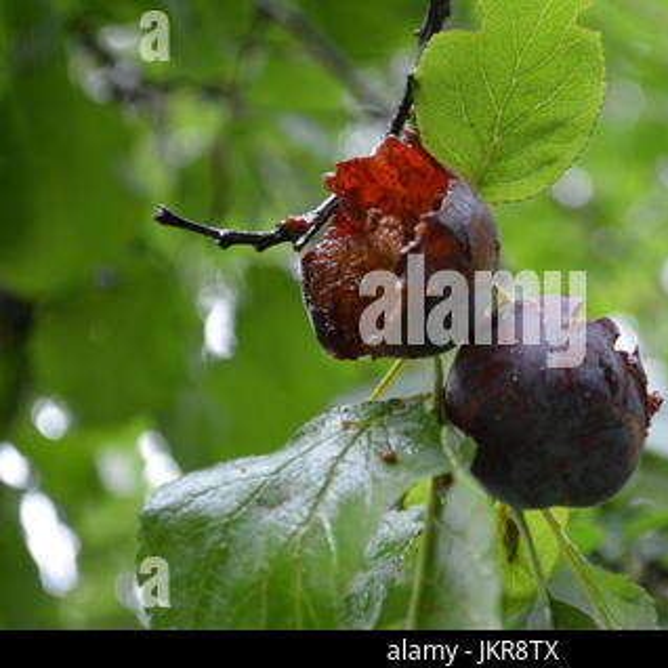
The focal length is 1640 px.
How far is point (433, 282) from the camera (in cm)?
27.8
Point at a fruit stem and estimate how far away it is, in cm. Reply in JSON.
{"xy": [578, 570], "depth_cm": 31.1}
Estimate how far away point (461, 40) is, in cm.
29.8
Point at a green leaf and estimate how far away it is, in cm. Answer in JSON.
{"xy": [293, 524], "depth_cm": 27.8}
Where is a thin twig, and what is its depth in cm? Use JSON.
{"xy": [530, 551], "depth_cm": 29.9}
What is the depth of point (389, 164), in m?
0.291
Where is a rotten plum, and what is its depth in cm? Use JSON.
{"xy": [385, 240], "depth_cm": 28.8}
